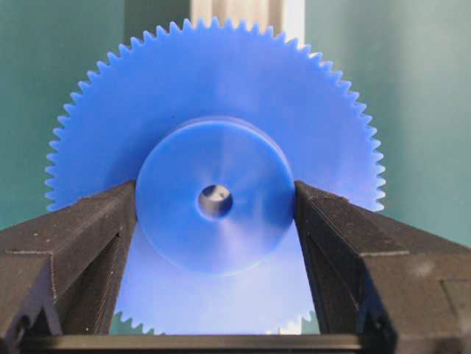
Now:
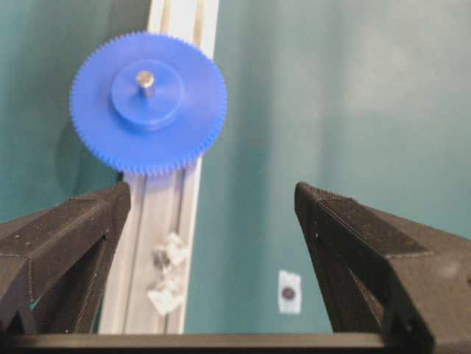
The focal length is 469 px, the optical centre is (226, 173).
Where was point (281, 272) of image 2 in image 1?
out of view
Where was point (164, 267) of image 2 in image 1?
out of view
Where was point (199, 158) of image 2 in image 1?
hidden
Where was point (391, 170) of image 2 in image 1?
out of view
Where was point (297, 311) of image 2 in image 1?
out of view
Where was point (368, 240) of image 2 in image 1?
on the gripper
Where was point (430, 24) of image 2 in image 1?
out of view
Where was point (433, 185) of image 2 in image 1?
out of view
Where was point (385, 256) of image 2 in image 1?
on the gripper
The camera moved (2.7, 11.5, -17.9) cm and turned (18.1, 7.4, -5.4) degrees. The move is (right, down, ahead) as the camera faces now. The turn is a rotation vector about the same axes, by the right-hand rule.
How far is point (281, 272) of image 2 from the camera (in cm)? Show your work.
Same point in image 1: out of view, so can't triangulate
Depth by eye: about 37.3 cm
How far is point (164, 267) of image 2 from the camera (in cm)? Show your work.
Same point in image 1: out of view, so can't triangulate
Depth by eye: about 34.2 cm
